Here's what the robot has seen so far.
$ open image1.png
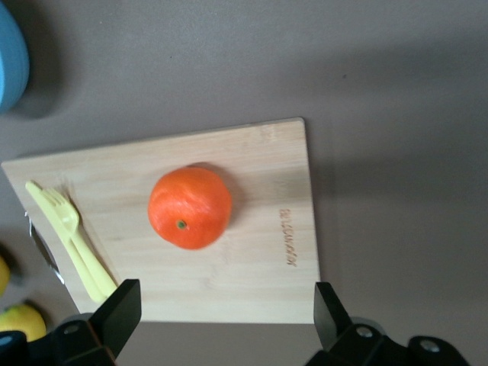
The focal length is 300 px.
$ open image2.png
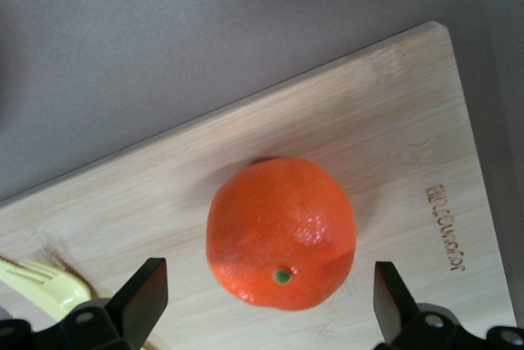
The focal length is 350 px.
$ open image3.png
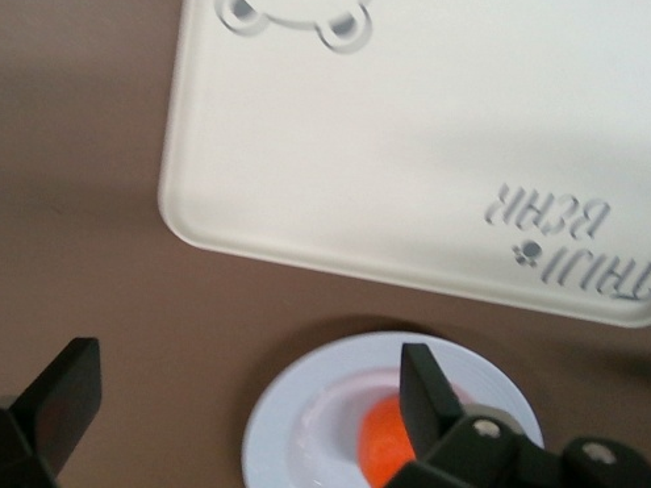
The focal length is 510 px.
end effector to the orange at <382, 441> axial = 18 centimeters
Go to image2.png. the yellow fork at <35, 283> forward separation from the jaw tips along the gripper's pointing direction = 6 centimeters
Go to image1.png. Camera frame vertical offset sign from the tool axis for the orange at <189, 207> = up
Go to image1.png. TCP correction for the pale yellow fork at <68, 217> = left: 19 centimeters / up: 1 centimeter
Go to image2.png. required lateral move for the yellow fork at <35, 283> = left
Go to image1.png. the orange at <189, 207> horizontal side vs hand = left
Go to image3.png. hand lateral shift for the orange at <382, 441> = right: 8 centimeters
